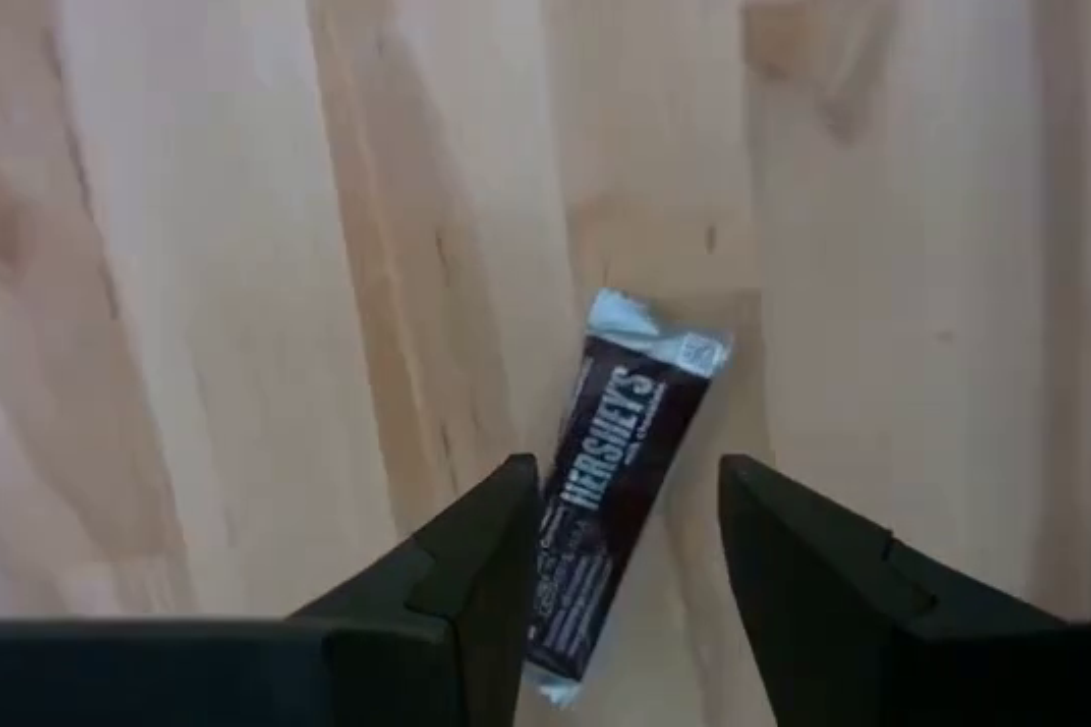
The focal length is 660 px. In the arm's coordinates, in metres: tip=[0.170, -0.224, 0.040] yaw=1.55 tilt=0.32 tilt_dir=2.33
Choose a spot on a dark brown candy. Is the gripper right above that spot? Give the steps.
Dark brown candy: at (609, 483)
Where the gripper would land: (593, 445)
Offset right in the image ≈ 0.004 m
Offset up in the image ≈ -0.008 m
Image right, in the arm's axes = (cos(yaw), sin(yaw)) = (cos(1.55), sin(1.55)) = (0.021, 1.000)
Image up, in the arm's axes = (-sin(yaw), cos(yaw)) = (-1.000, 0.021)
Move = offset right * image right + offset up * image up = 0.004 * (0.021, 1.000) + (-0.008) * (-1.000, 0.021) = (0.008, 0.004) m
New position = tip + move = (0.170, -0.224) + (0.008, 0.004) = (0.178, -0.220) m
Length of the move = sqrt(0.008^2 + 0.004^2) = 0.009 m
Lined up (within 0.02 m)? 0.009 < 0.02, so yes
